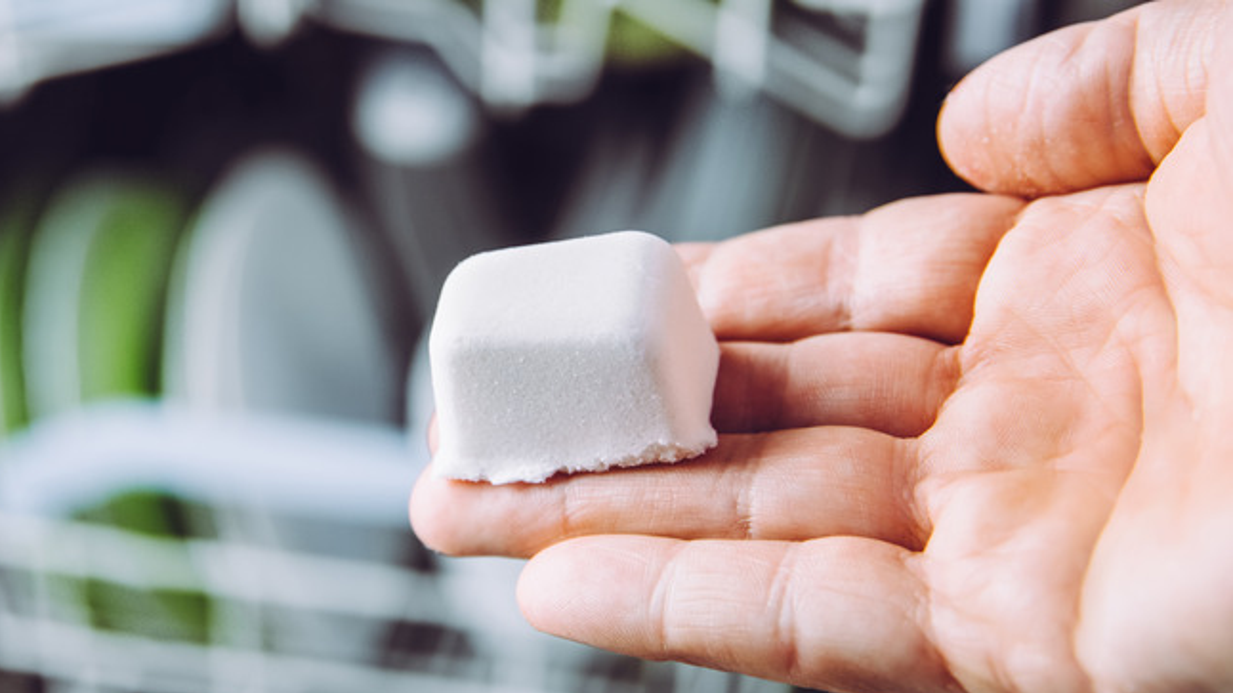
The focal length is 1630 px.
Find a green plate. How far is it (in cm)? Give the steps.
Location: (111, 357)
Edges: (88, 174), (142, 632)
Apparent size = √((142 − 88)² + (632 − 174)²) = 461 px
Actual size ≈ 21.3 cm
Distance from the camera = focal length × actual size / apparent size = 1630 × 21.3 / 461 = 75.3 cm
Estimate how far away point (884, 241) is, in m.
0.546
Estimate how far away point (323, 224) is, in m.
0.724
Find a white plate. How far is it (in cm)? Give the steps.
Location: (287, 354)
Edges: (252, 155), (340, 651)
Apparent size = √((340 − 252)² + (651 − 155)²) = 504 px
Actual size ≈ 22.7 cm
Distance from the camera = focal length × actual size / apparent size = 1630 × 22.7 / 504 = 73.4 cm
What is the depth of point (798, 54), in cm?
65.9
